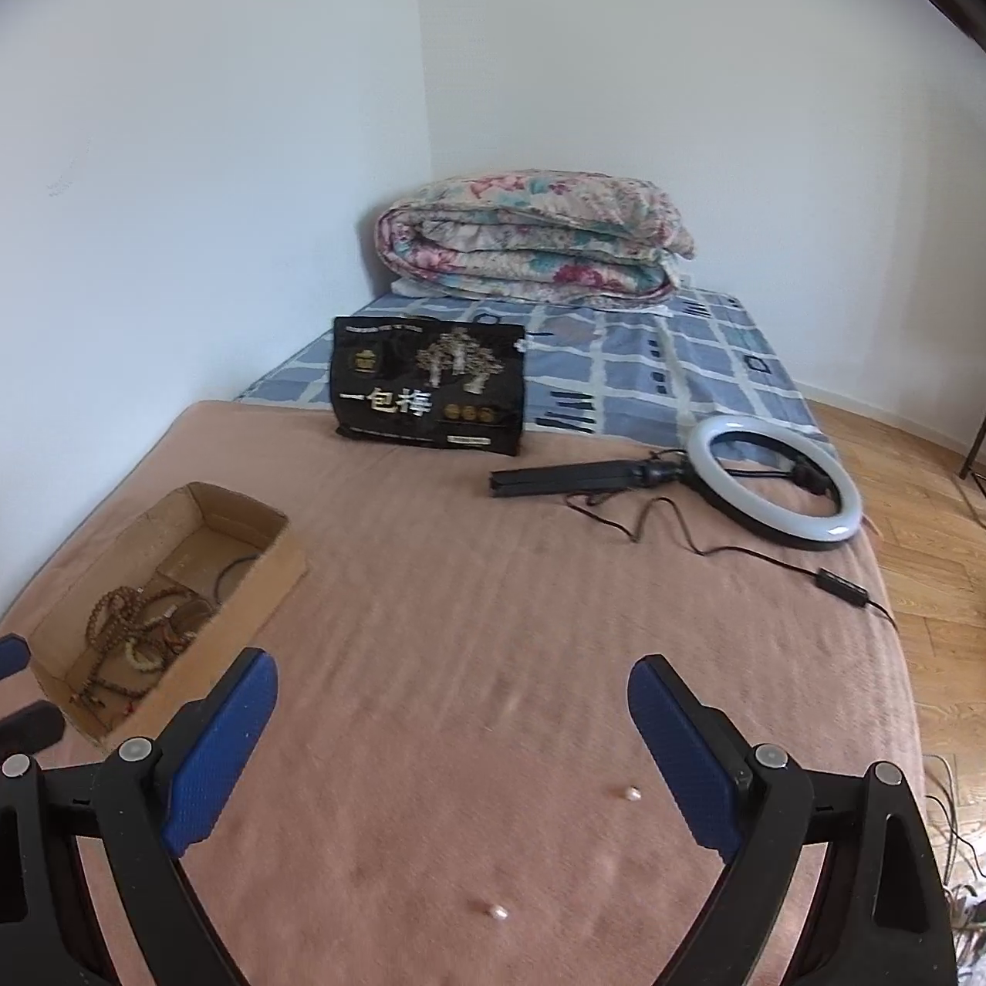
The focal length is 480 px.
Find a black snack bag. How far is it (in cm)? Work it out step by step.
Pixel: (425, 382)
Opposite edges: (423, 445), (432, 319)
Size in the image = sqrt((432 - 423)**2 + (445 - 319)**2) = 126 px
Real size ~ 14.8 cm
Distance from the camera = focal length * real size / size in the image = 480 * 14.8 / 126 = 56.4 cm
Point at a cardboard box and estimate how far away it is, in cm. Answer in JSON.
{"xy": [197, 528], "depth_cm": 47.6}
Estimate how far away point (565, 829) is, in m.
0.250
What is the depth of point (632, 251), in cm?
87.0
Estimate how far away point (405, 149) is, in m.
1.079
